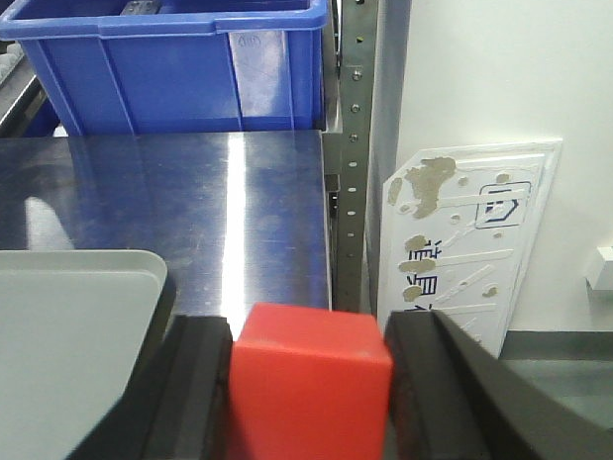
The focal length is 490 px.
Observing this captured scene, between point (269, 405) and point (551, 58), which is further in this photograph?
point (551, 58)

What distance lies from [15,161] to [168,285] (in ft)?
1.000

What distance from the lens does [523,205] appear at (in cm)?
94.0

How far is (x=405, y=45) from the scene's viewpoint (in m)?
0.781

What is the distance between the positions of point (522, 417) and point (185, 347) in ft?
0.199

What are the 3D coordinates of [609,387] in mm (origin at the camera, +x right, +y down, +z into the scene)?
(751, 390, 1232)

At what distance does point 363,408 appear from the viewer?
0.331ft

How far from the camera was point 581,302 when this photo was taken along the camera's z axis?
44.73 inches

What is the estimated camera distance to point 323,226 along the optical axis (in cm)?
46.3

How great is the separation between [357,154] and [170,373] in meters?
0.721

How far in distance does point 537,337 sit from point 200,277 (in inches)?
42.06

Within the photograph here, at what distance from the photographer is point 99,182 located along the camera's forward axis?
0.531m

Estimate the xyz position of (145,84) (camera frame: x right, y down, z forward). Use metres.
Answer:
(-0.190, -0.172, 0.576)

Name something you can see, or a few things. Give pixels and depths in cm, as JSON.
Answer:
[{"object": "red block", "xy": [311, 400], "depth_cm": 10.1}]

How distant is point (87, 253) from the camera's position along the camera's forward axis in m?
0.405

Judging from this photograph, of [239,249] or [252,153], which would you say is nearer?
[239,249]

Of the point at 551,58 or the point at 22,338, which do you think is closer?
the point at 22,338

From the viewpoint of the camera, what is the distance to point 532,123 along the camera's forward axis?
0.847 meters
